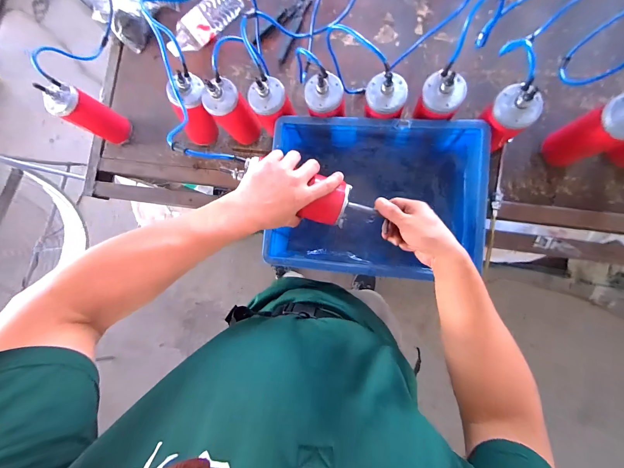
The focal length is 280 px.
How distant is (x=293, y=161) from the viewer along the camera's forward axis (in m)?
0.44

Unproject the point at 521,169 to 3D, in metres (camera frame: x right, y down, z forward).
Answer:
(0.459, -0.142, 0.619)

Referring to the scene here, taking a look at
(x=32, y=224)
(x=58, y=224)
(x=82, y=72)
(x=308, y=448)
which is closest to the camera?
(x=308, y=448)

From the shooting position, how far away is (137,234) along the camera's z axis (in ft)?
1.04

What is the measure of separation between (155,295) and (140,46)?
2.595 ft

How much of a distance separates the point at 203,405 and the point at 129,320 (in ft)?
4.77

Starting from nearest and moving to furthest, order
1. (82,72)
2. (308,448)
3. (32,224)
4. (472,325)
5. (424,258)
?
(308,448) → (472,325) → (424,258) → (32,224) → (82,72)

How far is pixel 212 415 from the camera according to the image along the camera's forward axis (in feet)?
0.75

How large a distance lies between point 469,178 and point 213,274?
1.30m

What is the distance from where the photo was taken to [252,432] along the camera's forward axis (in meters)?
0.22

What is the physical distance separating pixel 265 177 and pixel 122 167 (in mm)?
591

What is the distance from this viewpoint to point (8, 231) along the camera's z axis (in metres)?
1.13

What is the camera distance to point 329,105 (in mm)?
534

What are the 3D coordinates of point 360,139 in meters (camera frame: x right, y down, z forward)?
(0.101, -0.197, 0.587)

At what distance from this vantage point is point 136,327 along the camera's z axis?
1413 mm

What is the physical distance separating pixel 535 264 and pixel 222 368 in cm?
137.1

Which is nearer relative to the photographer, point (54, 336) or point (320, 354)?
point (54, 336)

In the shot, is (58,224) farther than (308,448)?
Yes

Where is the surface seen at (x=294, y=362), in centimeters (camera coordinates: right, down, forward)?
(-1.9, 14.1, 31.1)

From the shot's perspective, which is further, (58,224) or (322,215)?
(58,224)

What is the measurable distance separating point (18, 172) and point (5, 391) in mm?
1285

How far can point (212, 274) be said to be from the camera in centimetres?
149.5

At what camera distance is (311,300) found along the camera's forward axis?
20.08 inches
